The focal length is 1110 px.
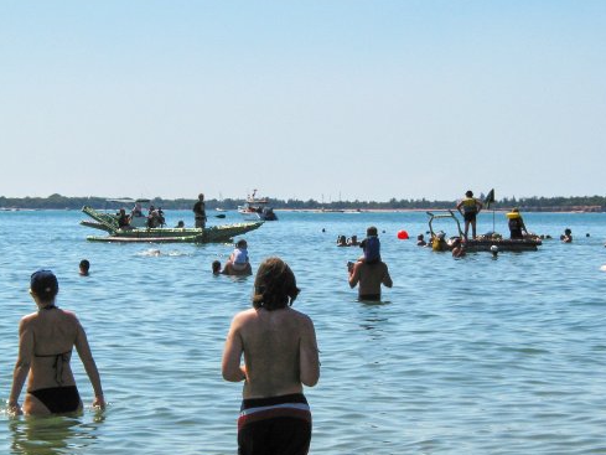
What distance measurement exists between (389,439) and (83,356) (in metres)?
3.00

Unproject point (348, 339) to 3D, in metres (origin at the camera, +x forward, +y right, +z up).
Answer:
(18.39, 0.76, -1.85)

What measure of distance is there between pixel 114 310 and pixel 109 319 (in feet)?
5.92

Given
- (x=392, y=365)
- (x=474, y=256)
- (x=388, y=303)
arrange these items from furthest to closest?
1. (x=474, y=256)
2. (x=388, y=303)
3. (x=392, y=365)

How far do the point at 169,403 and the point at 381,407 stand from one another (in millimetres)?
2345

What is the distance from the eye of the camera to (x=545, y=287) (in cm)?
3046

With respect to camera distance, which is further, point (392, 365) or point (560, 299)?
point (560, 299)

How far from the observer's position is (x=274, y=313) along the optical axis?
7.29m

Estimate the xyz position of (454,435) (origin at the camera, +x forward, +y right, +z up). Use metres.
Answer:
(10.59, 1.44, -1.98)

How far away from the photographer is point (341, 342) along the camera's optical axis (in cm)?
1786

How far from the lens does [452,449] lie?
9.98 meters

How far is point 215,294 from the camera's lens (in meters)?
27.5

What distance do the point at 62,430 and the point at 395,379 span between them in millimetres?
5159

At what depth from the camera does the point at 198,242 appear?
54917mm

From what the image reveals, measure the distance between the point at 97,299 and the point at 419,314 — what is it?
8062 millimetres

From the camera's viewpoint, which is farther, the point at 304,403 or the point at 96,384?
the point at 96,384

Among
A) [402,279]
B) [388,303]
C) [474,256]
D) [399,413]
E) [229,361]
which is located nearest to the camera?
[229,361]

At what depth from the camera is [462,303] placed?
83.5 feet

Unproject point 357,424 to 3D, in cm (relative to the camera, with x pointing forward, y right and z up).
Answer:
(1112, 55, -198)

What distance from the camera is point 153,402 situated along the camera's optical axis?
12343 millimetres

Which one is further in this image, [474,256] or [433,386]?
[474,256]

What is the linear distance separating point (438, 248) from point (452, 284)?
57.4 ft

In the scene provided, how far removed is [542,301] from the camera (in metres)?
25.9
